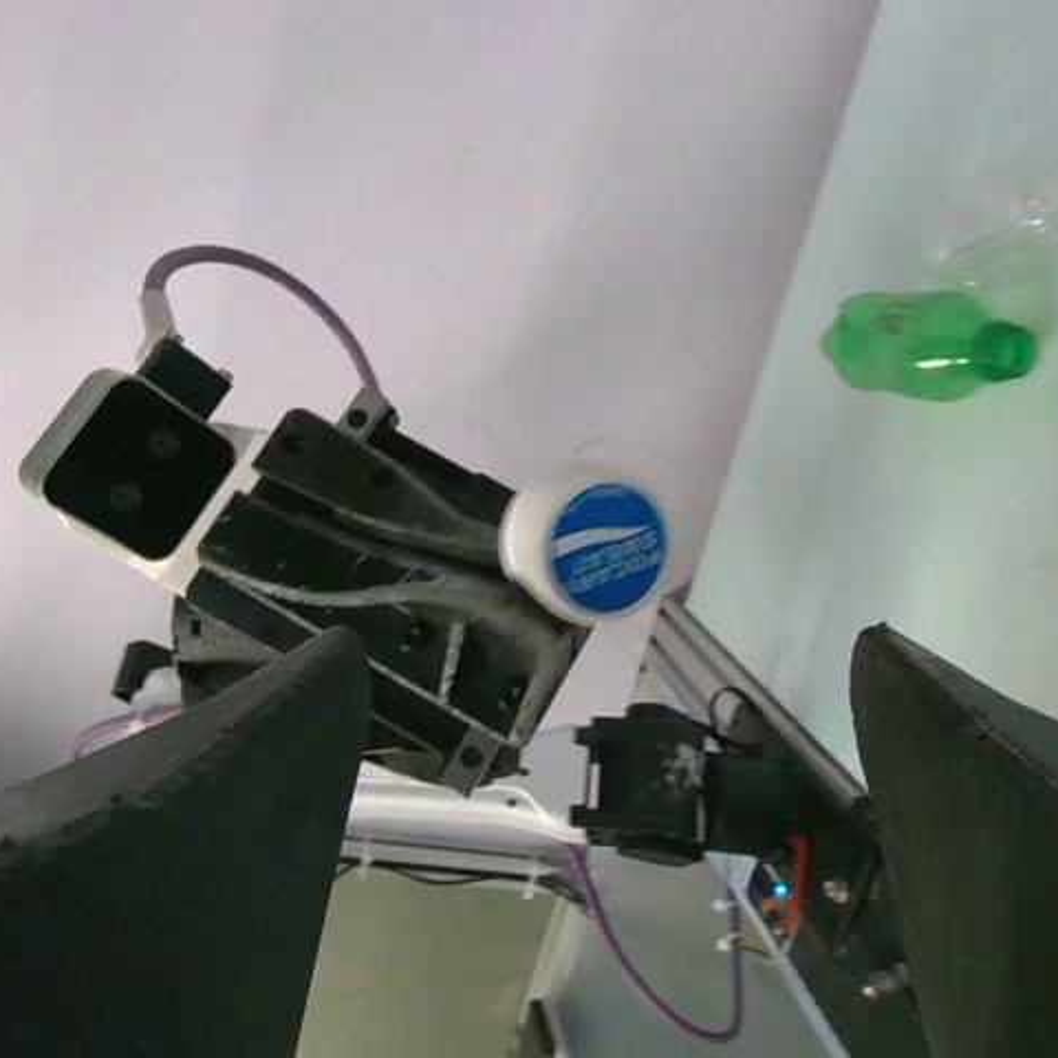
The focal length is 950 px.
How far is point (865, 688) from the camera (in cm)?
13.8
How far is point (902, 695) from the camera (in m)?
0.120
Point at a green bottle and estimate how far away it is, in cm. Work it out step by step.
Location: (929, 351)
Edges: (930, 292), (930, 400)
Apparent size = 400 - 292 = 108 px
Physical size ≈ 5.9 cm
Distance from the camera = focal length · physical size / apparent size = 950 · 5.9 / 108 = 51.9 cm
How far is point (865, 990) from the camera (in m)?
0.511
